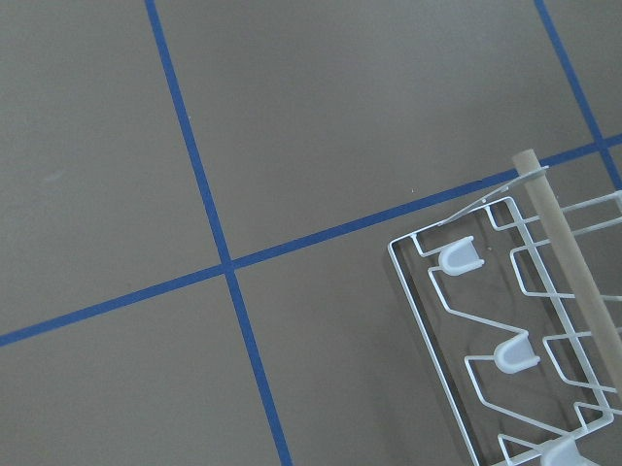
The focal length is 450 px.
How far into the scene is the point at 70,195, counting from the camera (centimetres)?
45.8
Measure the point at 329,368 to the point at 562,317, straight line. Use centimetres.
23.0
Can you tell how far the point at 37,382 is from the camera (centimetres)?
43.2
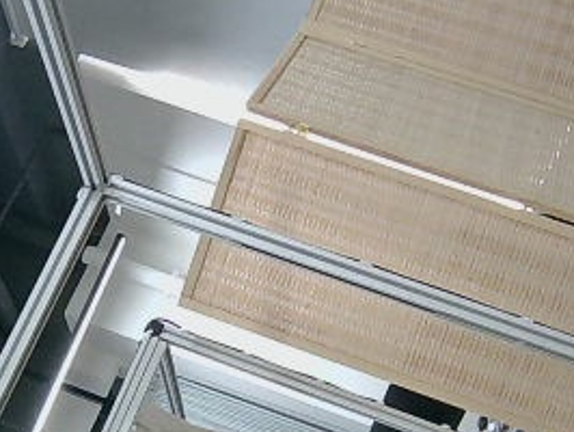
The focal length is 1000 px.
How far into the scene is the point at 449,208, counting from the camera (centimetres)?
191.6
Measure the point at 458,260 to the point at 527,413, straight line. Use centimetres.
31.8
Can you tell how far the point at 413,376 is from the camera (centimetres)?
190.3
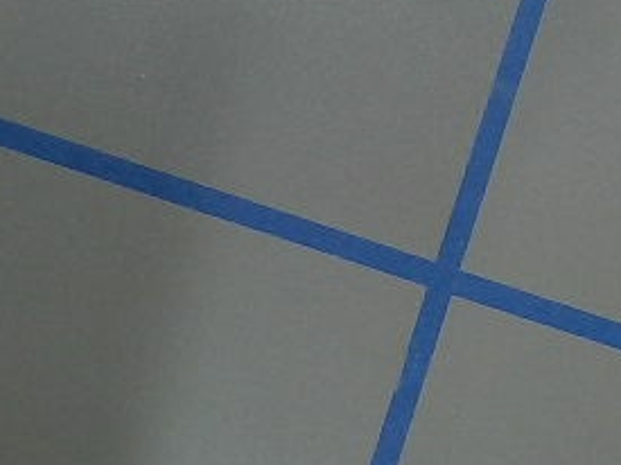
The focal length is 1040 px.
How far into the scene is the point at 412,283, counting from the camera (centimetres)?
40.6
Measure the point at 506,152 to the point at 84,12, straight line. Use centimetres.
17.3
Can you tell how far the point at 506,152 is from the camera (centimetres)?
40.9
